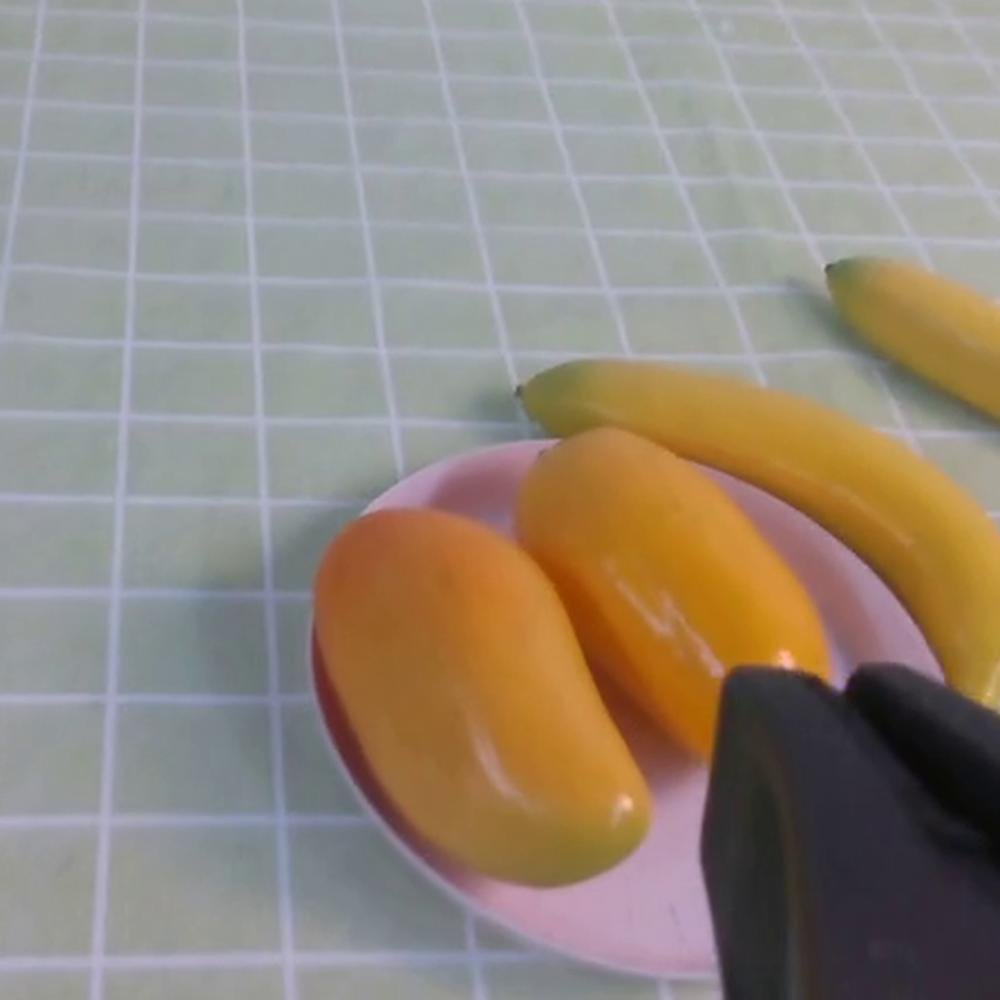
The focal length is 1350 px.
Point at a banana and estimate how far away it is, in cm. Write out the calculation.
Position in the image: (922, 318)
Opposite edges: (918, 372), (963, 287)
Apparent size = sqrt((963 - 918)^2 + (372 - 287)^2) = 96 px
True size: about 3.6 cm
Depth = focal length * true size / apparent size = 1350 * 3.6 / 96 = 50.6 cm
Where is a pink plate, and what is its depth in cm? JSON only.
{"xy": [638, 920], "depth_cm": 35.5}
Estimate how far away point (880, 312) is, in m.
0.516
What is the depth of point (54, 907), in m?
0.350
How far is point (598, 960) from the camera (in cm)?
34.0
